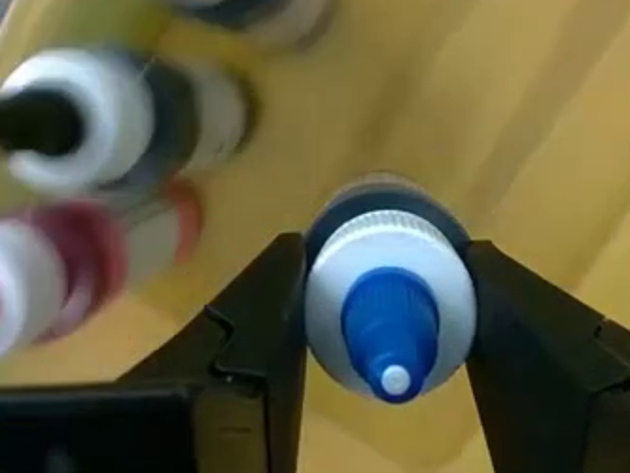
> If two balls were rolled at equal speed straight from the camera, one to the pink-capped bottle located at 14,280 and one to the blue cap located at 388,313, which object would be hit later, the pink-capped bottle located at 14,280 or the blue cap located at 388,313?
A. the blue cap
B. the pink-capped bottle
B
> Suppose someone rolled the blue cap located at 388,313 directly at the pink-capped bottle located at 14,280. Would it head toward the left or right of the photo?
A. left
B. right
A
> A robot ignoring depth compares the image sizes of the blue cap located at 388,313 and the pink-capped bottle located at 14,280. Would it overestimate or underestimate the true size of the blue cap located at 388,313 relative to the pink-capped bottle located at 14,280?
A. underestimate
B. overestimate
B
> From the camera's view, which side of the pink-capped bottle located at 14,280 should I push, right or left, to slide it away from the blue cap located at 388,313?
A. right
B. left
A
